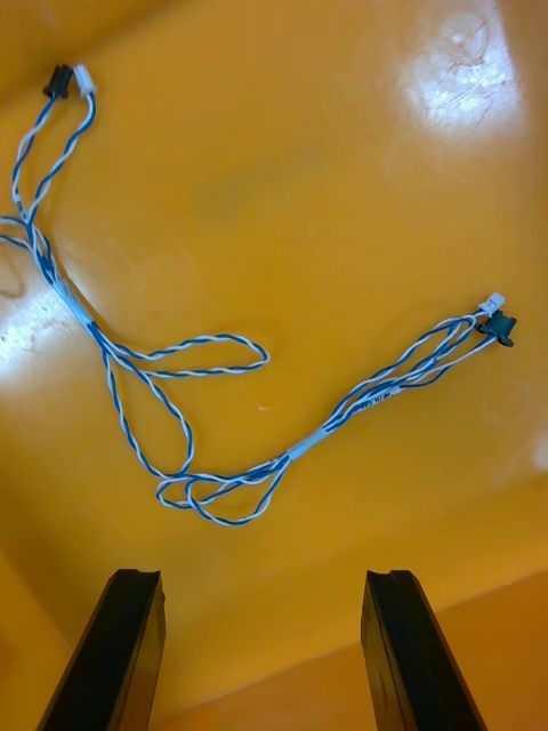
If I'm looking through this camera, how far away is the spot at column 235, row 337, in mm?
164
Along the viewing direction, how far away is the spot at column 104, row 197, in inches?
6.5
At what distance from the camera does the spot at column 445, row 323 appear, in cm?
17.3
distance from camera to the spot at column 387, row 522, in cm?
19.4
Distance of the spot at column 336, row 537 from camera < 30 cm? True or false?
True
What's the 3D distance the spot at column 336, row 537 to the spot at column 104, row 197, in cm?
16.7
